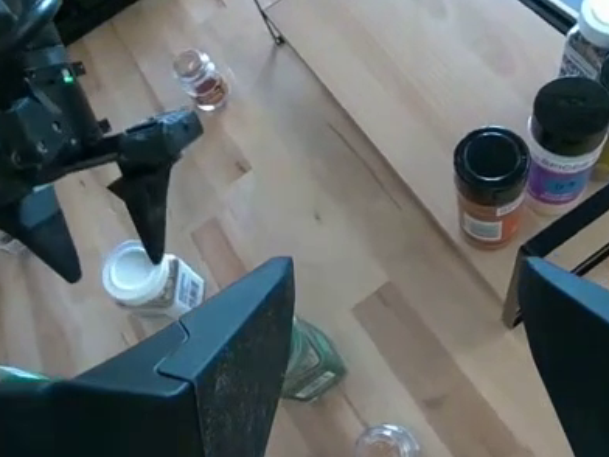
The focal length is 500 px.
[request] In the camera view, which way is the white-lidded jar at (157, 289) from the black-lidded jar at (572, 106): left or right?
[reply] Left
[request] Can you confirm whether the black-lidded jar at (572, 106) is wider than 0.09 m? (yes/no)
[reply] No
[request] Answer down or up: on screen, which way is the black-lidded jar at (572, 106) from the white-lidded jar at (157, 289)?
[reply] Up
